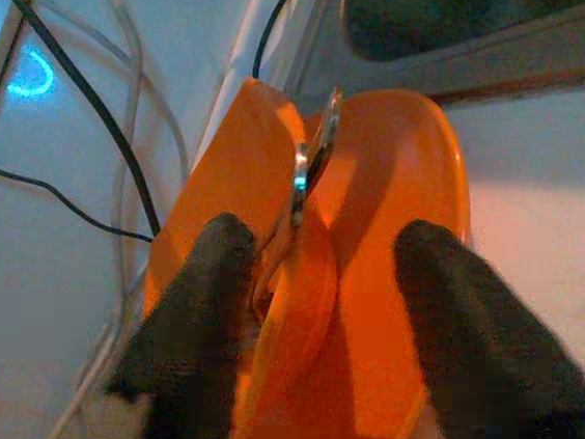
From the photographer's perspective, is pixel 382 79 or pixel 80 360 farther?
pixel 80 360

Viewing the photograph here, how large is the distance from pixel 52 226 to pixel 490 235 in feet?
1.024

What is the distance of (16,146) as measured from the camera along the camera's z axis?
1.007 ft

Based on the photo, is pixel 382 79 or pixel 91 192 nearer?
pixel 382 79

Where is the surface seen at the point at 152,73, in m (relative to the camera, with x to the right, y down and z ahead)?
(-0.118, -0.123, 0.349)

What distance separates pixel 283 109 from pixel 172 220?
0.479 ft

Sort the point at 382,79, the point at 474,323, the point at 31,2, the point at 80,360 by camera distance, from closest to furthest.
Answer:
the point at 474,323, the point at 382,79, the point at 31,2, the point at 80,360

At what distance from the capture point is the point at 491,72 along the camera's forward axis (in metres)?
0.169

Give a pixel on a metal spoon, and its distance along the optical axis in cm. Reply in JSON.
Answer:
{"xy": [312, 159], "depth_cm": 10.3}

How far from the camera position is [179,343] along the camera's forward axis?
6.2 cm

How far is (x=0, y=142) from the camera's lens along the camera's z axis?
304 millimetres

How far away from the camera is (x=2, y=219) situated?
0.310m

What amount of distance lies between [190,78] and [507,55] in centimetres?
27.5

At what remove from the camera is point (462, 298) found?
0.072 m

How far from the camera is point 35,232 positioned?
321mm

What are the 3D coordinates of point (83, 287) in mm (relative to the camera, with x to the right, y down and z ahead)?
(-173, 57, 345)

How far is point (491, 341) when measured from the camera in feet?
0.209

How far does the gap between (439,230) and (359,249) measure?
9.8 centimetres
